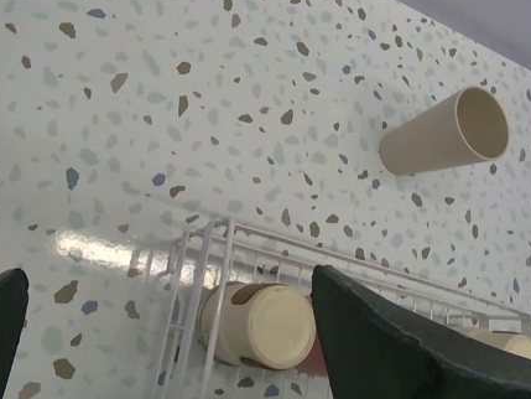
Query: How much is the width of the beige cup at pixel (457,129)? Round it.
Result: 7 centimeters
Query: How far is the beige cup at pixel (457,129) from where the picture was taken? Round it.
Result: 51 centimeters
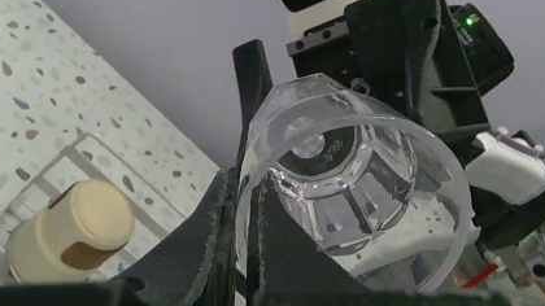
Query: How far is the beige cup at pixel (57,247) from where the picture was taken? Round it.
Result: 40 centimeters
